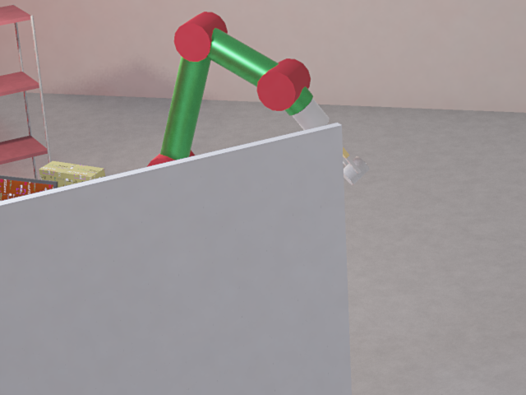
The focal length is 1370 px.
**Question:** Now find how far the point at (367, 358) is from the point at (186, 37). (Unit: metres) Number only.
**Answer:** 1.51

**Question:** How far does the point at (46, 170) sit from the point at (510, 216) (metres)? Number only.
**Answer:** 2.55

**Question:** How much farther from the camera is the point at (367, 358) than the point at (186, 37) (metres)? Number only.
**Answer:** 1.04

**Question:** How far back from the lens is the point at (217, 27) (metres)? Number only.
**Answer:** 3.55

